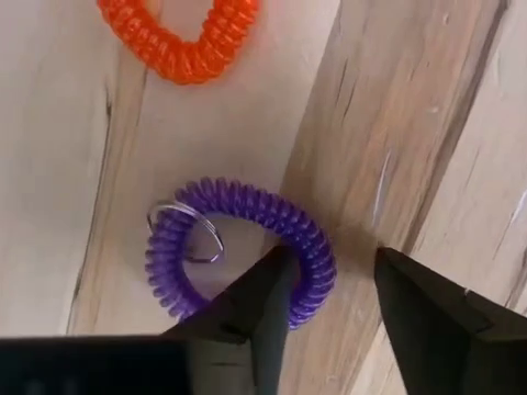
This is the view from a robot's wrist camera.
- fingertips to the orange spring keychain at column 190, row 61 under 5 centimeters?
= No
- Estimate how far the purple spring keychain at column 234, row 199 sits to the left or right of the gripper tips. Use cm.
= left: 2.8
